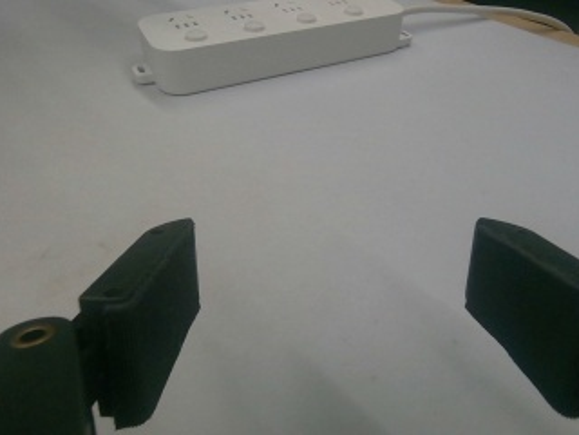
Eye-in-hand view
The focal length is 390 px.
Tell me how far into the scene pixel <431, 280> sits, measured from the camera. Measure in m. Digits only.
0.166
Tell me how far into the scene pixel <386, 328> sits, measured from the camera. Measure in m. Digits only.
0.149
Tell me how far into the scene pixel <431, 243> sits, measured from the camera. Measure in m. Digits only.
0.180
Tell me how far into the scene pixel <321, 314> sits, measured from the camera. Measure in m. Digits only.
0.153
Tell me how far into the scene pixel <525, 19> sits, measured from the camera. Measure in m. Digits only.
0.409
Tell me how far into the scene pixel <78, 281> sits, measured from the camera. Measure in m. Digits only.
0.159
